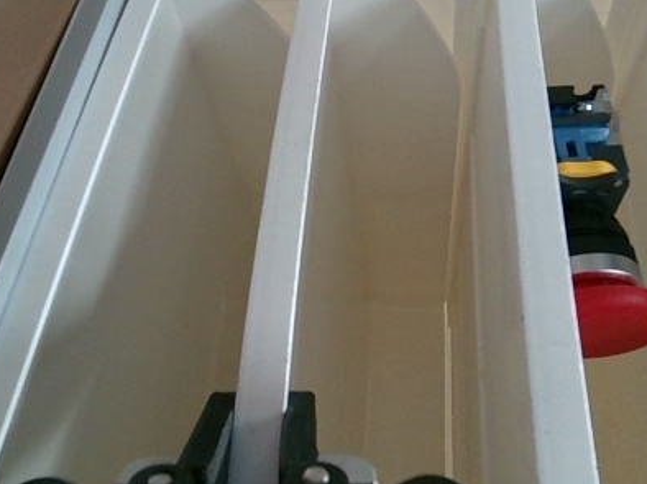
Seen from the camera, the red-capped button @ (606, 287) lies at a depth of 165 mm.
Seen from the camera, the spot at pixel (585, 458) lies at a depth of 134 mm.
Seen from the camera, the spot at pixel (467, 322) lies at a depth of 236 mm.
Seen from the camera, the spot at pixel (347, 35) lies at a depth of 247 mm.
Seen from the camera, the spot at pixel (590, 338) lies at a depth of 170 mm.
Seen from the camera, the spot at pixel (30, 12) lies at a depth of 194 mm.
